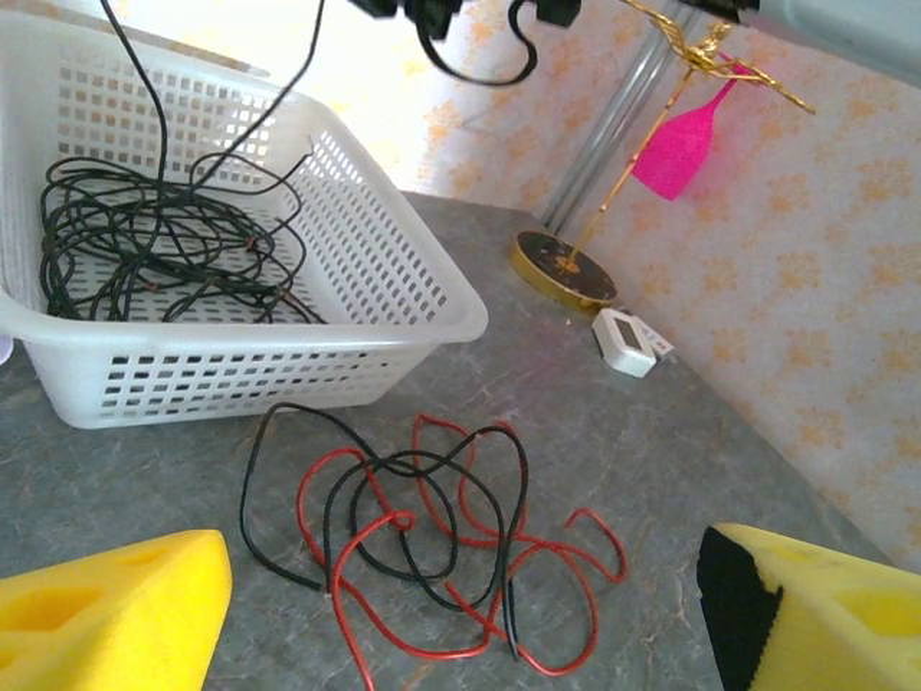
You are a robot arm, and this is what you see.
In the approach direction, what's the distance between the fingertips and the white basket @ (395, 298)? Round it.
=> 32 cm.
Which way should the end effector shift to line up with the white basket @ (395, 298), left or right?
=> Left.
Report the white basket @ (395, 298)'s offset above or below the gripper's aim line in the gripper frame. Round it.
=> Down 8 cm.
